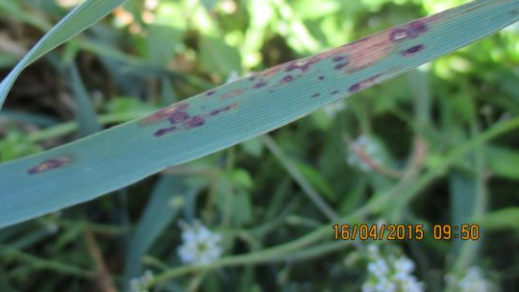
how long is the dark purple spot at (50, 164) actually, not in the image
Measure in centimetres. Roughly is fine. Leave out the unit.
1
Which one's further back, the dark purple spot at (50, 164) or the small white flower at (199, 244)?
small white flower
